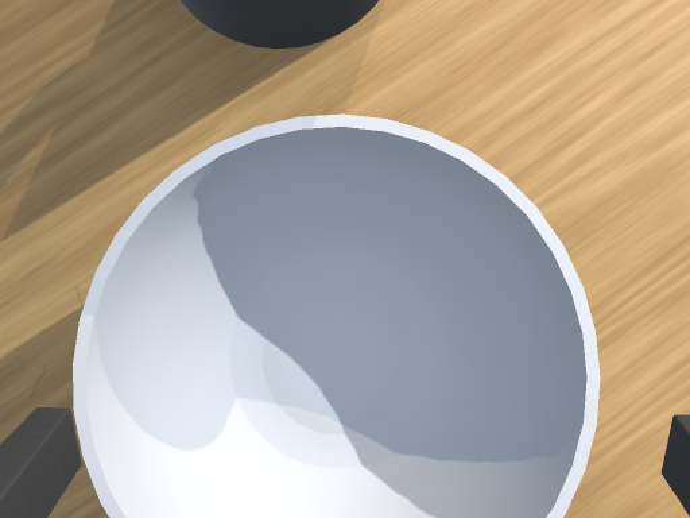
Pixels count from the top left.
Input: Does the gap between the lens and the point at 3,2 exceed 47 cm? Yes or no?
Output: No.
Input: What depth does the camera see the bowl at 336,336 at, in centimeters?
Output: 18.5 cm.
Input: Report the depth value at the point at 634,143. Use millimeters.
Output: 195 mm.
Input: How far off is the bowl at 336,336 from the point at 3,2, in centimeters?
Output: 15.1 cm.
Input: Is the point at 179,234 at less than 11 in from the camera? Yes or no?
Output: Yes.
